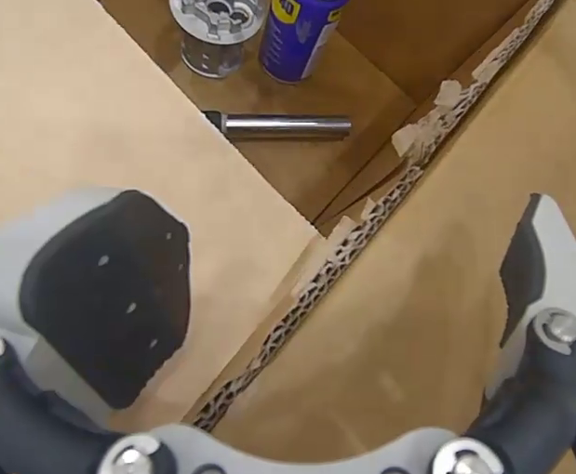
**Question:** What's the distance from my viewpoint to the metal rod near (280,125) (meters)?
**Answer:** 0.298 m

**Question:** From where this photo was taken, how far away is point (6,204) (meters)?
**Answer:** 0.118 m

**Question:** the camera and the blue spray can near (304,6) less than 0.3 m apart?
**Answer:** yes

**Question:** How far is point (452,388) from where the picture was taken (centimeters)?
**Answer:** 12.9 cm

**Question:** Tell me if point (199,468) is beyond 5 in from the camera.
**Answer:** no

